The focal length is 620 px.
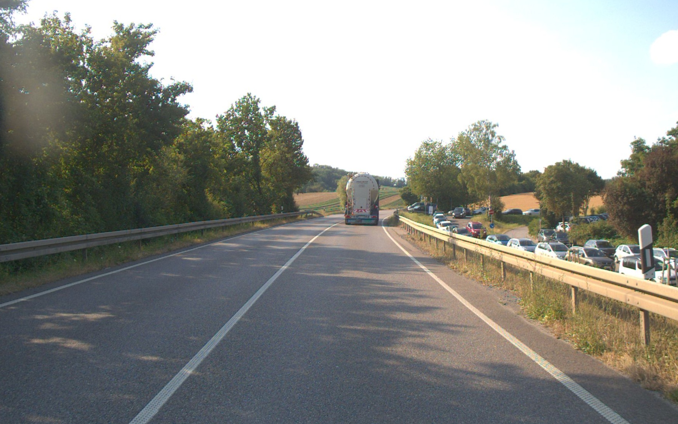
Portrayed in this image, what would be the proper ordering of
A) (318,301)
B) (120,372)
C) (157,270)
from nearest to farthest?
(120,372)
(318,301)
(157,270)

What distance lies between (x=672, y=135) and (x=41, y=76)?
67.6 m

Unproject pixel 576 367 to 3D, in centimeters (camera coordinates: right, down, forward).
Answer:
(238, 148, 618)

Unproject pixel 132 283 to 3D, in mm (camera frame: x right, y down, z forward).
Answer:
(-4201, 1372, 12730)

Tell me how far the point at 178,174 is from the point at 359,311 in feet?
81.2

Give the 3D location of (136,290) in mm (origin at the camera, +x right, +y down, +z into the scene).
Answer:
(-3817, 1419, 11834)

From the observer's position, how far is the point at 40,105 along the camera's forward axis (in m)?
16.7

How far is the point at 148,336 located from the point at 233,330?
3.38ft

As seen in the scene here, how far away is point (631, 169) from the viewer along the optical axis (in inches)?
2482

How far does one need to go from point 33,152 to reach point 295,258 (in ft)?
26.9

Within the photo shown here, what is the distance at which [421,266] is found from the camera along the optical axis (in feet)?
55.1

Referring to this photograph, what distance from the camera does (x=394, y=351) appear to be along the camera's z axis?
690 cm

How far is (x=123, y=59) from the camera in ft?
80.5

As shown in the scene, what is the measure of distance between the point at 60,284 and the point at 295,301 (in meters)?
5.12

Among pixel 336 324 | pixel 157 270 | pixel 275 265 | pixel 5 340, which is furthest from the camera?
pixel 275 265

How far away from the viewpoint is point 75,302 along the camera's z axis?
10.1 metres

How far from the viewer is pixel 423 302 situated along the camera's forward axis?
10.5 meters

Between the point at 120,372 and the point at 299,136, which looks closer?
the point at 120,372

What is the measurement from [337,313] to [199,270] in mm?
7036

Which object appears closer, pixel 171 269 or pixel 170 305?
pixel 170 305

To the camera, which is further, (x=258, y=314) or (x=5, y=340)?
(x=258, y=314)

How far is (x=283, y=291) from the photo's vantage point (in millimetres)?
11613

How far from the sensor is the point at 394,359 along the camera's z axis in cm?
641
